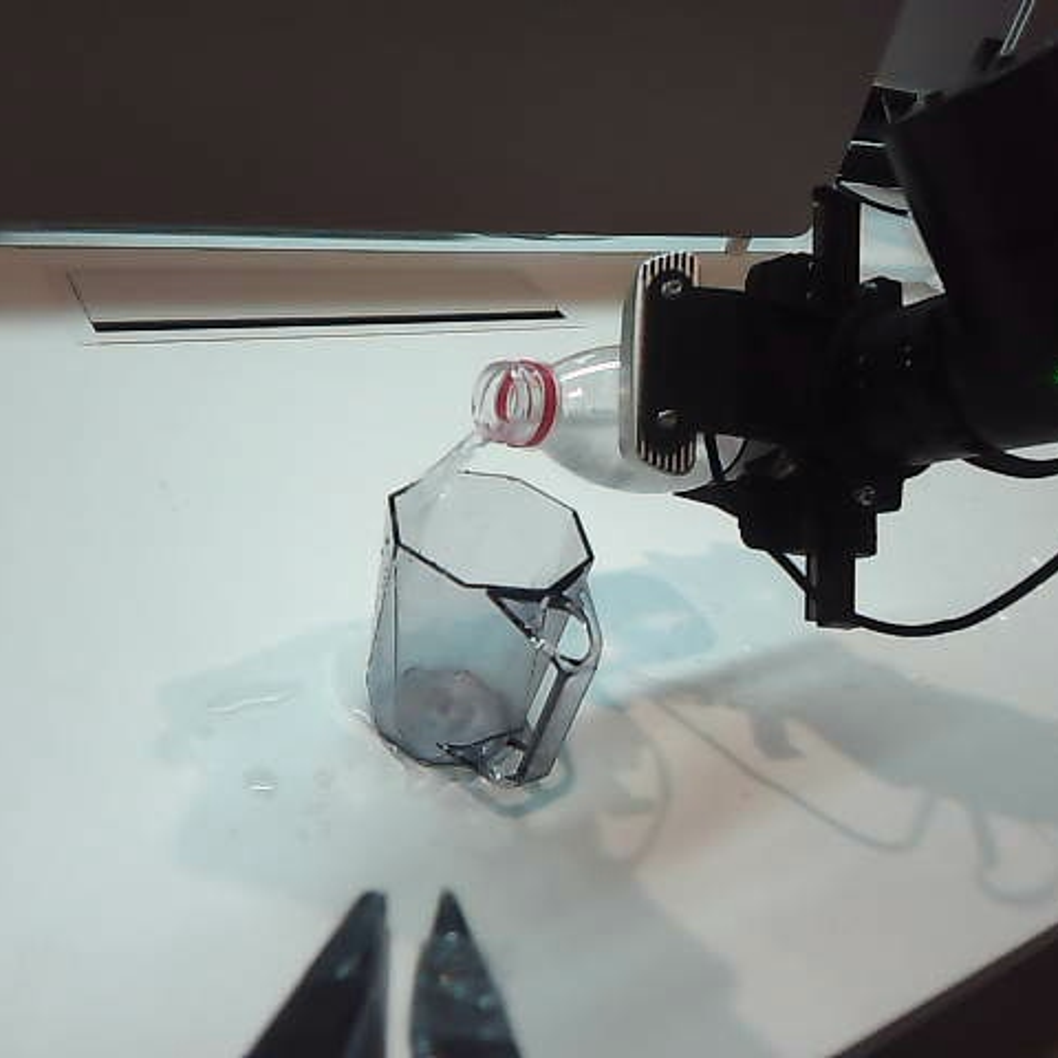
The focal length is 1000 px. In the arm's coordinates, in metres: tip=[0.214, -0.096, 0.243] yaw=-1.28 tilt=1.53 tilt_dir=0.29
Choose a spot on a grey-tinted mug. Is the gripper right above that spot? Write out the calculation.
Grey-tinted mug: at (472, 629)
Where the gripper would land: below the picture
Gap right in the picture ≈ 0.017 m
Gap up in the picture ≈ 0.230 m
Picture right, in the arm's axes = (cos(yaw), sin(yaw)) = (cos(-1.28), sin(-1.28)) = (0.287, -0.958)
Picture up, in the arm's axes = (-sin(yaw), cos(yaw)) = (0.958, 0.287)
Move = gap right * picture right + gap up * picture up = 0.017 * (0.287, -0.958) + 0.230 * (0.958, 0.287) = (0.225, 0.050) m
Target = tip + move = (0.214, -0.096) + (0.225, 0.050) = (0.439, -0.046) m
Distance to move = sqrt(0.225^2 + 0.050^2) = 0.230 m
Lined up (within 0.02 m)? 0.230 >= 0.02, so no
